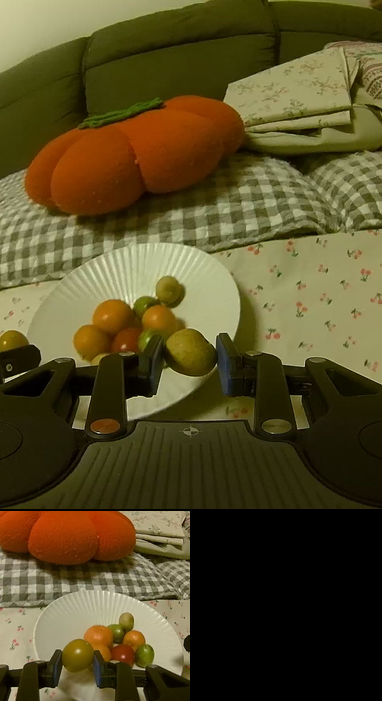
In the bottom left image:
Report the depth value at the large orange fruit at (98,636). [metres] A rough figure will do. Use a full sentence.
The large orange fruit at (98,636) has a depth from the camera of 0.23 metres.
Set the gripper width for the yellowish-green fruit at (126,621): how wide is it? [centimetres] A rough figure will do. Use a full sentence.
The width across the yellowish-green fruit at (126,621) works out to 3 centimetres.
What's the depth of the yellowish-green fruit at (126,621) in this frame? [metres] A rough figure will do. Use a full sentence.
The yellowish-green fruit at (126,621) has a depth from the camera of 0.27 metres.
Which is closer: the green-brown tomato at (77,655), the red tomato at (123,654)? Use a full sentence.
Of the green-brown tomato at (77,655) and the red tomato at (123,654), the shallower in depth is the green-brown tomato.
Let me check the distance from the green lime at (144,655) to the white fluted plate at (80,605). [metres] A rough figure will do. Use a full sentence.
The distance separating the green lime at (144,655) and the white fluted plate at (80,605) is roughly 0.13 metres.
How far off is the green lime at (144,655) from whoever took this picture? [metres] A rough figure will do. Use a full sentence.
The green lime at (144,655) has a depth from the camera of 0.21 metres.
